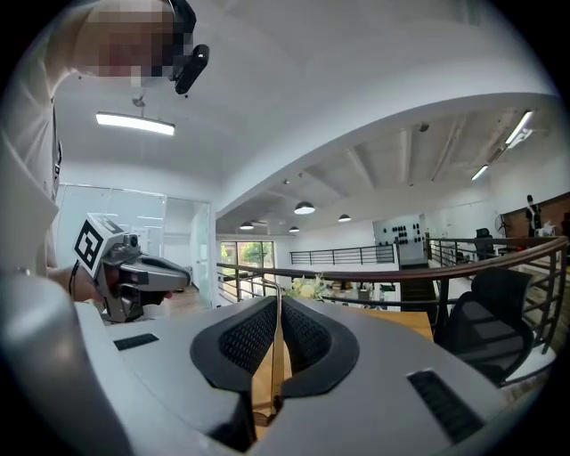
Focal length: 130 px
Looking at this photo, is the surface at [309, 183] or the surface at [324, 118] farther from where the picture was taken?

the surface at [309, 183]

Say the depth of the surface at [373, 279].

about 0.88 m

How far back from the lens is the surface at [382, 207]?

about 5.36 m

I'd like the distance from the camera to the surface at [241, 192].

about 2.19 m

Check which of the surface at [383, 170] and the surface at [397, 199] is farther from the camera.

the surface at [397, 199]

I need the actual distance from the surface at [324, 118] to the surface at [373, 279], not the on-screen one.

about 1.61 m

